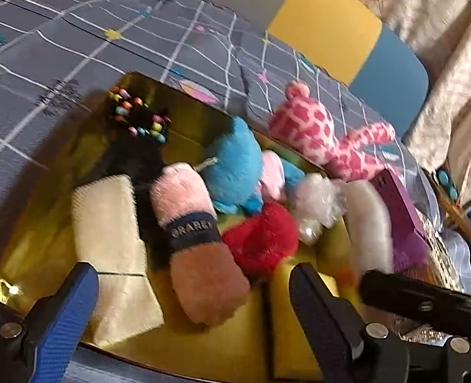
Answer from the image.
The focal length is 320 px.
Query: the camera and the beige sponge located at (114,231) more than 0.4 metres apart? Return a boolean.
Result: false
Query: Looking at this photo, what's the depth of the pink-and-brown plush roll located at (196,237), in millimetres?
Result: 224 millimetres
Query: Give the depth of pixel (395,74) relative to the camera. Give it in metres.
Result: 1.094 metres
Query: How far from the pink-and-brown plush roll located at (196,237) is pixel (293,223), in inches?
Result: 4.7 inches
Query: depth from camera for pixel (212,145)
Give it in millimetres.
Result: 292 millimetres
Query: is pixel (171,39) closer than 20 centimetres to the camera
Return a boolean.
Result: false
